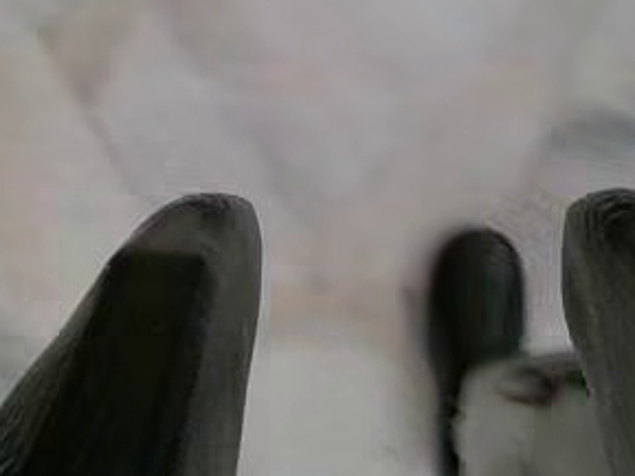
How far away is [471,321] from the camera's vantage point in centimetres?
61.2

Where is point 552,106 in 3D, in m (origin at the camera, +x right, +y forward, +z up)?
(0.177, 0.660, 0.099)

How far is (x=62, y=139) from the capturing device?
28.79 inches

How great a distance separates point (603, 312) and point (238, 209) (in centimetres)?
3.9

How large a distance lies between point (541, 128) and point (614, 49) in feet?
0.260

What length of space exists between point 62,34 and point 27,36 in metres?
0.035

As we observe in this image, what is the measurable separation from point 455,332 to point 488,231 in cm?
8.1

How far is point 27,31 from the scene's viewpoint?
74.9cm

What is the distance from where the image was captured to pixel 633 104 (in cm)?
64.7

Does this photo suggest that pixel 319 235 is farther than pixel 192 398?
Yes

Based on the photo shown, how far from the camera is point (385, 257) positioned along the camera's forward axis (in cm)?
67.9

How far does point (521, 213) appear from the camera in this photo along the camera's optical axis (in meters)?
0.667

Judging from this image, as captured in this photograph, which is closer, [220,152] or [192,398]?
[192,398]

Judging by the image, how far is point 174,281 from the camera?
75 mm

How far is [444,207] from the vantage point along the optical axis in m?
0.674

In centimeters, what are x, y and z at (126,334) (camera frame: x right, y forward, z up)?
(-1.4, 7.0, -0.7)

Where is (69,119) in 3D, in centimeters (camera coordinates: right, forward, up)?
(-20.1, 73.1, 9.8)

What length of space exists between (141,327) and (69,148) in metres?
0.690

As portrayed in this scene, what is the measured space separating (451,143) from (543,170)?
0.234 ft

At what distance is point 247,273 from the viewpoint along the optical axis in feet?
0.316
